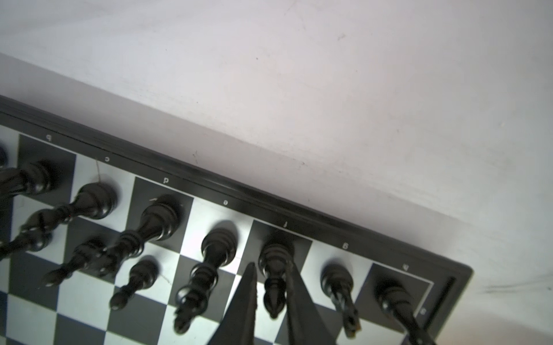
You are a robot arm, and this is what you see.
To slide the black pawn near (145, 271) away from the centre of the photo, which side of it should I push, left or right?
Right.
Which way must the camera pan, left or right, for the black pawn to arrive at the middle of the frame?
Left.
